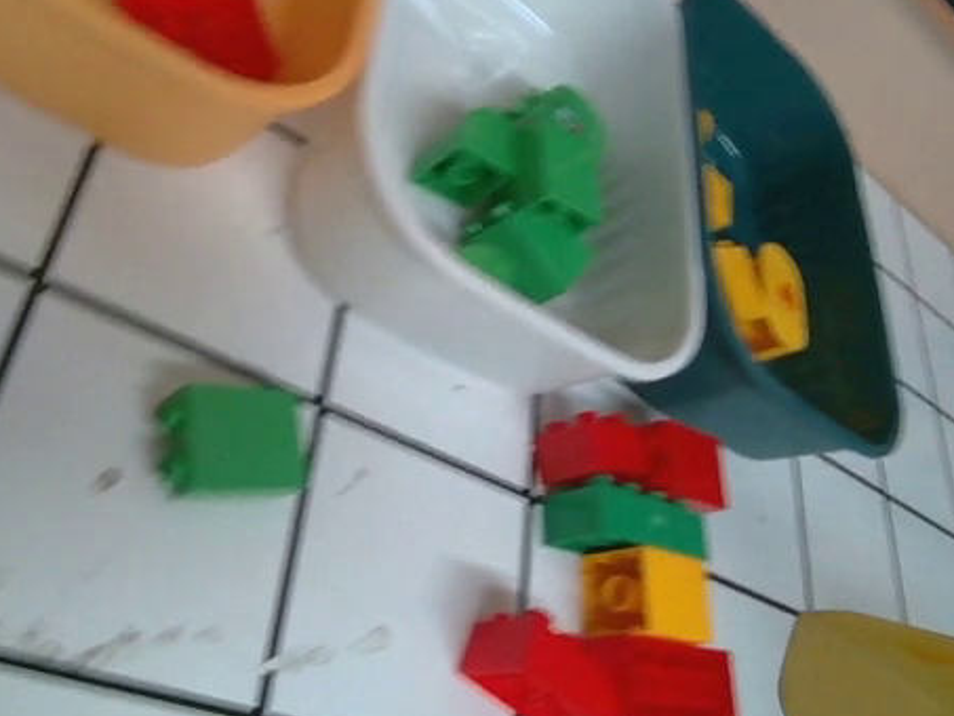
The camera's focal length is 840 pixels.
(1) If the wrist turned the camera toward the green lego at pixel 230,436, would it be turning right or left?
Solution: Left
(2) If the green lego at pixel 230,436 were pushed sideways toward the image's middle, would it go right or left?
Solution: Right
